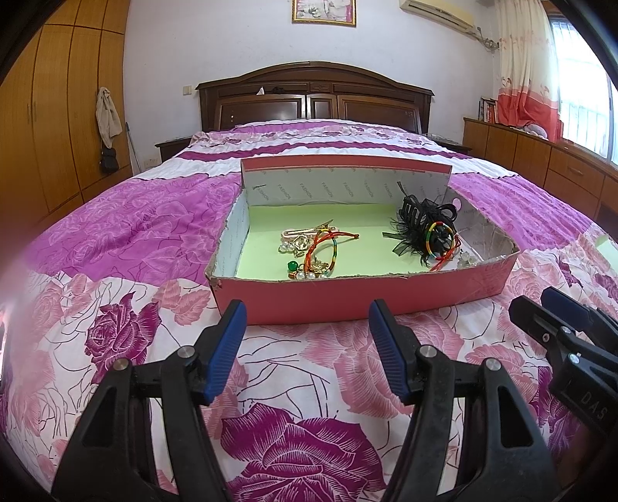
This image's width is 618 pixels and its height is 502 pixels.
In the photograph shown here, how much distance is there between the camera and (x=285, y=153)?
695 mm

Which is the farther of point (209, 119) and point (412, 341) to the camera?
point (209, 119)

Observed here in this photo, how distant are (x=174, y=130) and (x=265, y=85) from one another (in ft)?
3.002

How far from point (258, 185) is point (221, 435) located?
24.8cm

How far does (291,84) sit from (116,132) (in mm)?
1623

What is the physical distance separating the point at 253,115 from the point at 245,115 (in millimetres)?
63

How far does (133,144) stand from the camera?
1.731 metres

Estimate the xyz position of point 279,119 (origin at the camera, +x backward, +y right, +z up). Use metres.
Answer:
(-1.675, -0.202, 1.001)

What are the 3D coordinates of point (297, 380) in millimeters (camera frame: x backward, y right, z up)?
(-127, -4, -81)

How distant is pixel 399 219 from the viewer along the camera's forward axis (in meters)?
0.294

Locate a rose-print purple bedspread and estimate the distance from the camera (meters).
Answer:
(127, 239), 0.260 meters

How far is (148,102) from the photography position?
154.7 centimetres

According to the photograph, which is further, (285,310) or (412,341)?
(285,310)

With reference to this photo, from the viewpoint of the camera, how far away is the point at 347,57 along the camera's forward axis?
1.504m

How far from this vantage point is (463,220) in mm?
257

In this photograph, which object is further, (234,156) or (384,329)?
(234,156)

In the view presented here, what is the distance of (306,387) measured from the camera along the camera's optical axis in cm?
12.4

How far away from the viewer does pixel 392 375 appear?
7.6cm
